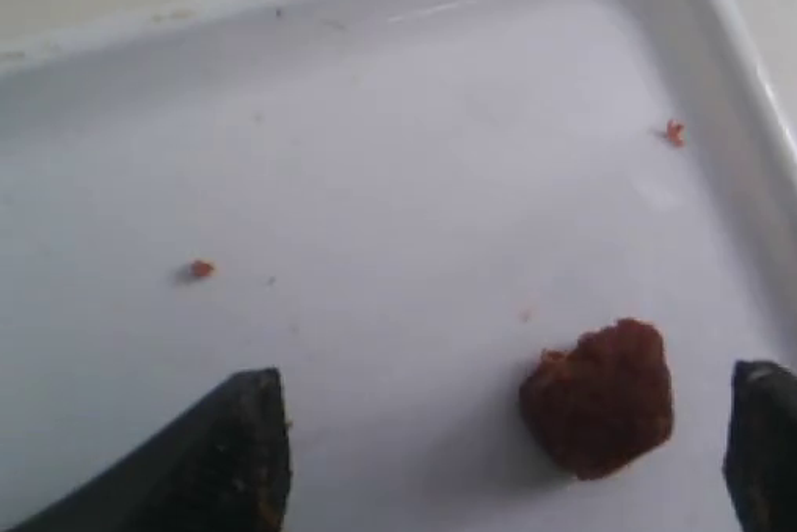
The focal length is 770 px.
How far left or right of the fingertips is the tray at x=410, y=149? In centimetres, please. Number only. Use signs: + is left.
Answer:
2.1
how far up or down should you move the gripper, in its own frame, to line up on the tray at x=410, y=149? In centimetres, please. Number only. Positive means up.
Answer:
2.6
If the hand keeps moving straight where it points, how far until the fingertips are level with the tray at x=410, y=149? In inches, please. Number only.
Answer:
2.5
